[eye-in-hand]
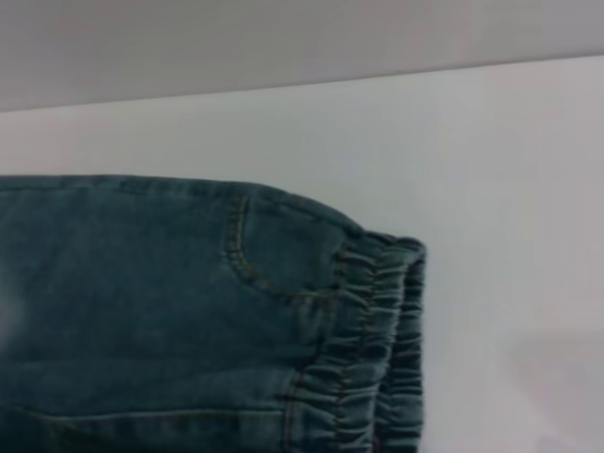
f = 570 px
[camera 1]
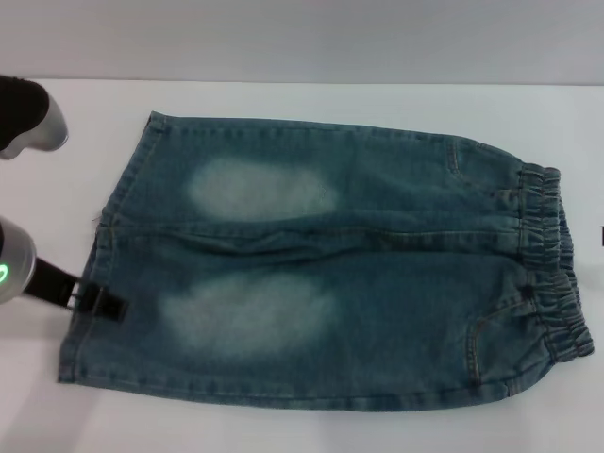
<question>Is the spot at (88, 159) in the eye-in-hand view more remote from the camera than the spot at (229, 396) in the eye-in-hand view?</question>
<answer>yes</answer>
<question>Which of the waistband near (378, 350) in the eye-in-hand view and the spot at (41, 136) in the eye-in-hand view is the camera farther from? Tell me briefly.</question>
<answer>The spot at (41, 136) in the eye-in-hand view, by depth.</answer>
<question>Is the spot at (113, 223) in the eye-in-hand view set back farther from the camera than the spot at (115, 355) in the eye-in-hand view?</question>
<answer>yes</answer>
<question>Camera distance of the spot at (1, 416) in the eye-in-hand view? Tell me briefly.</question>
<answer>It's about 327mm away.</answer>
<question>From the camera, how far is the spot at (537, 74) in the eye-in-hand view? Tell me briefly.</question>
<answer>Somewhere near 433mm.</answer>
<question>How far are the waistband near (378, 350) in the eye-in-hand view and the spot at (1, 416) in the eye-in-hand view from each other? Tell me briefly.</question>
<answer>My estimate is 217mm.</answer>
